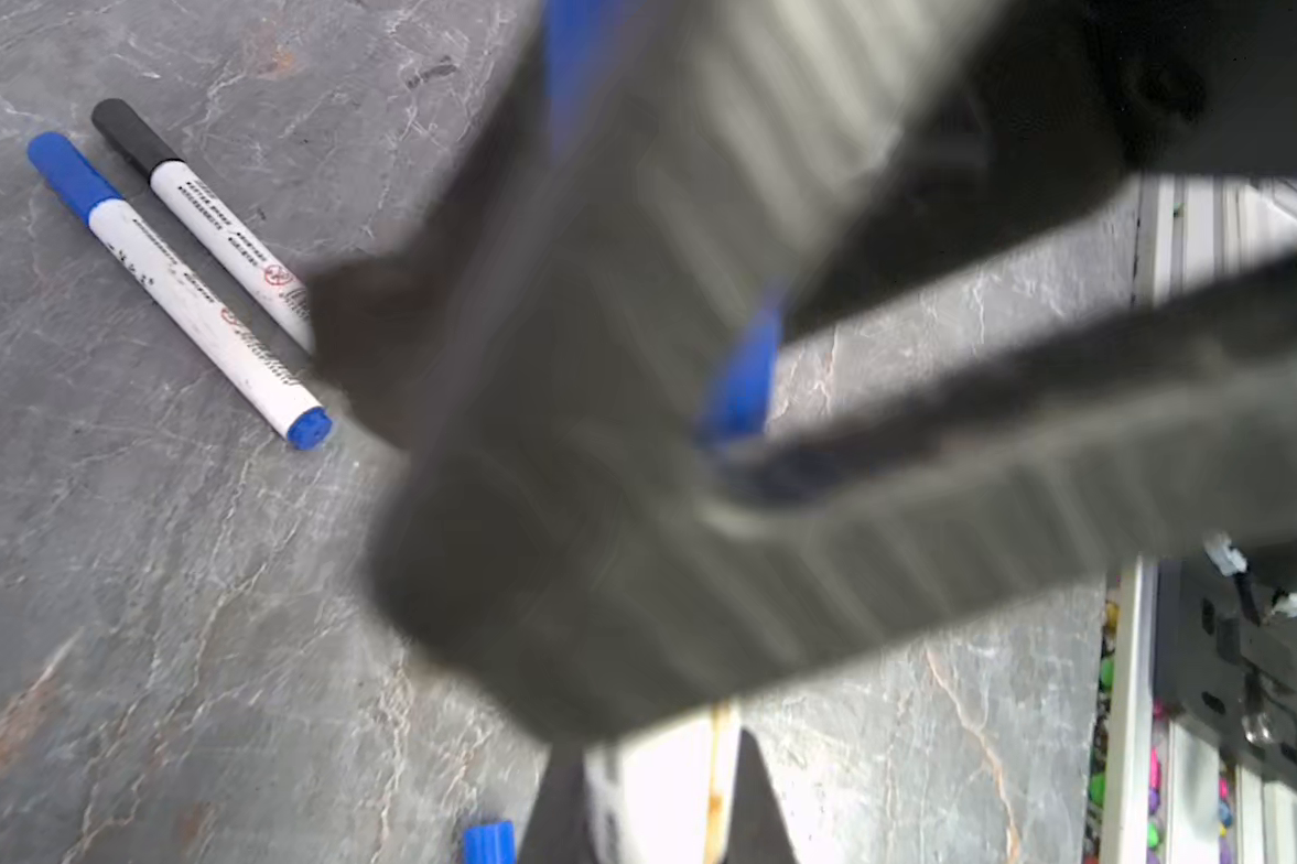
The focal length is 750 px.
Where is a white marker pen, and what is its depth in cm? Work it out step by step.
Position in the image: (104, 212)
Opposite edges: (33, 139), (321, 440)
Apparent size = sqrt((321 - 33)^2 + (440 - 139)^2) = 417 px
Actual size ≈ 14.1 cm
Distance = focal length * actual size / apparent size = 750 * 14.1 / 417 = 25.4 cm
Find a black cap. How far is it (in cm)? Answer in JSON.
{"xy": [119, 125], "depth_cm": 26.1}
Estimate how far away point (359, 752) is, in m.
0.203
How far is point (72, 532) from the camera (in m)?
0.208
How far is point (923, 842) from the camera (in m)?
0.237
